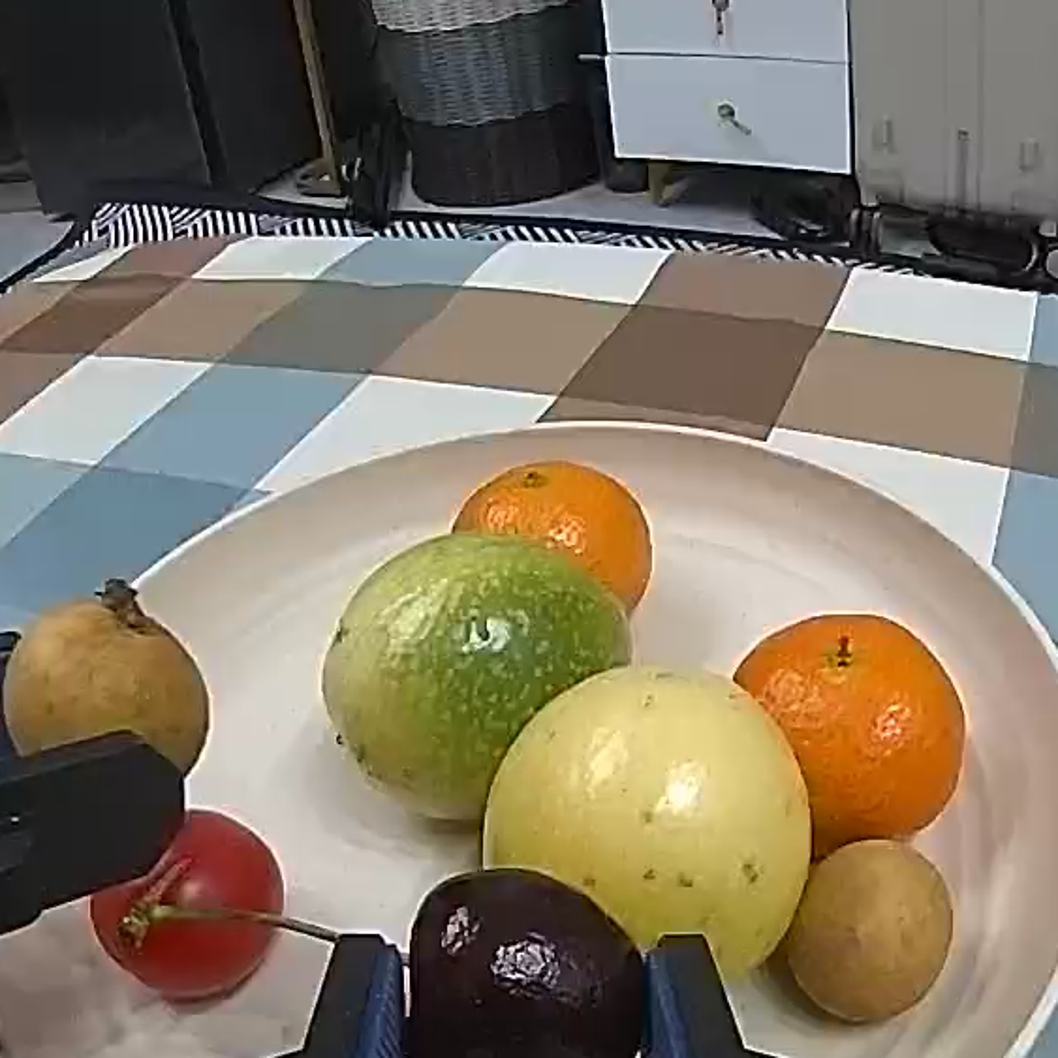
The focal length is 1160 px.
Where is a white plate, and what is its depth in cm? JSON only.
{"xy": [996, 609], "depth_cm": 20.6}
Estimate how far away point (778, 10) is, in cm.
129.9
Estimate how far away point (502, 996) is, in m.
0.12
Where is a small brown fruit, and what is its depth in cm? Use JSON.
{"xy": [872, 929], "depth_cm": 16.1}
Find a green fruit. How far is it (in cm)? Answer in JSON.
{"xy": [465, 671], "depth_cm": 18.4}
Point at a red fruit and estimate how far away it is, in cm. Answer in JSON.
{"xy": [192, 906], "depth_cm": 17.7}
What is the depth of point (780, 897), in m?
0.16
